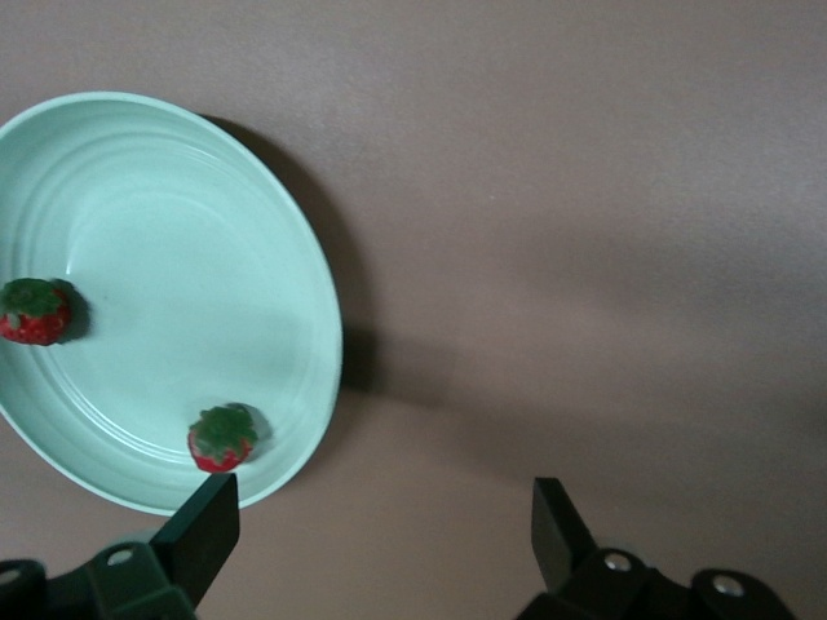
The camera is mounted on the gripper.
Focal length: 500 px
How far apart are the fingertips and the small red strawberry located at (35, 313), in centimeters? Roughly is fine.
19 cm
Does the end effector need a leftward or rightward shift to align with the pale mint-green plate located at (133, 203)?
left
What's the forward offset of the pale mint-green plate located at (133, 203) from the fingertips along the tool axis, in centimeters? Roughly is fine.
8 cm
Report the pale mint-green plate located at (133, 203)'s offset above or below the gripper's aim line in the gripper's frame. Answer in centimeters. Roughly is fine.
up: 11 cm
